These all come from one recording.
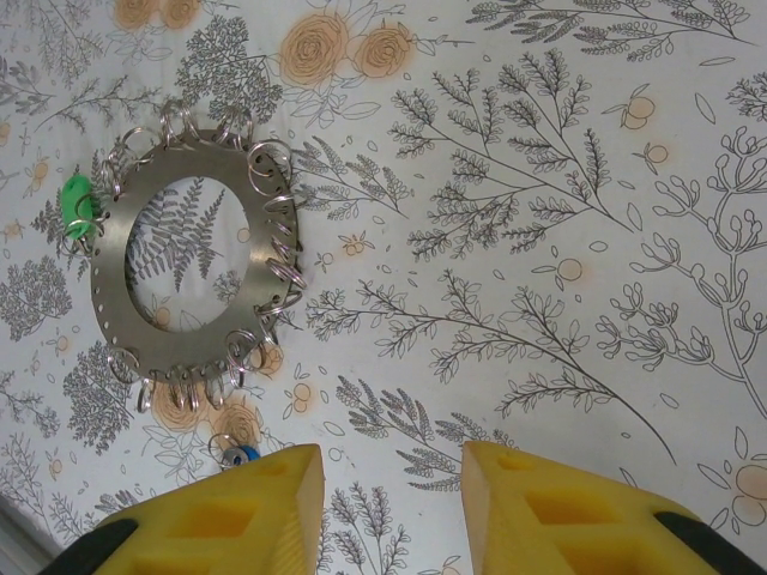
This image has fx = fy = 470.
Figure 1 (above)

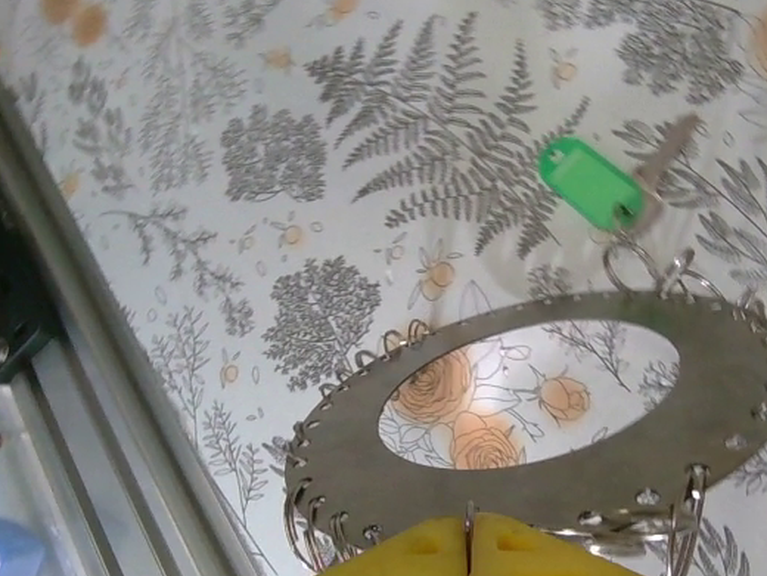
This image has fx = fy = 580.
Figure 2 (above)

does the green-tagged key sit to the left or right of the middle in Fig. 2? right
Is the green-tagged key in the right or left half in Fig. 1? left
